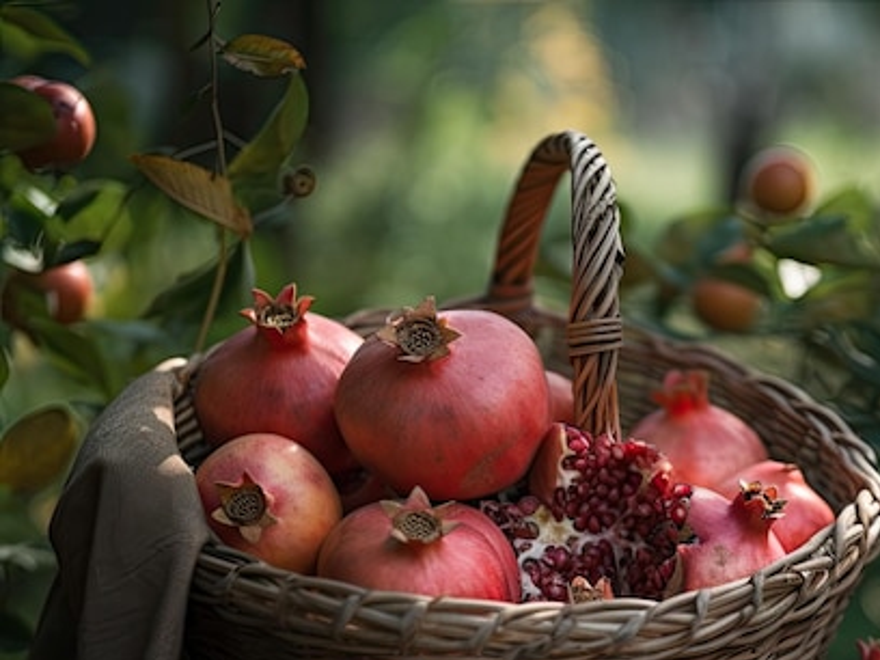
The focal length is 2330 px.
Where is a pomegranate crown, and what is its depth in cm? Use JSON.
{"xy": [419, 333], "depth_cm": 108.6}
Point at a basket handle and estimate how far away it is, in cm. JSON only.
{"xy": [585, 266], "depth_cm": 113.7}
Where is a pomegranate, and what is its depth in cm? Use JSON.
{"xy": [445, 402], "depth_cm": 109.5}
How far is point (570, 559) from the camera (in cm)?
111.4
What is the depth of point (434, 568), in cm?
104.0
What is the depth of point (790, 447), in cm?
129.6
